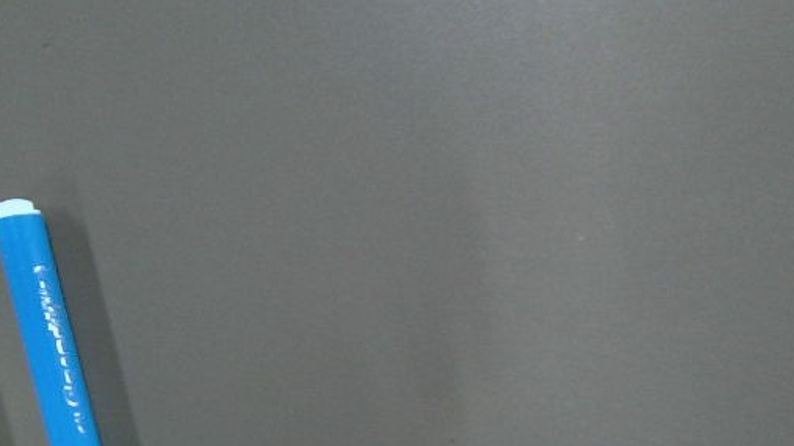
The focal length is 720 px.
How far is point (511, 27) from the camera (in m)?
0.23
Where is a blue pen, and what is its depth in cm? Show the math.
Location: (19, 226)
Edges: (40, 404), (87, 392)
Size in pixels = √((87 − 40)² + (404 − 392)²) = 49 px
True size ≈ 1.4 cm
Distance from the camera = focal length × true size ÷ size in pixels = 720 × 1.4 ÷ 49 = 20.6 cm
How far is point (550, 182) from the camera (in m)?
0.23
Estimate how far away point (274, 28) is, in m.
0.23
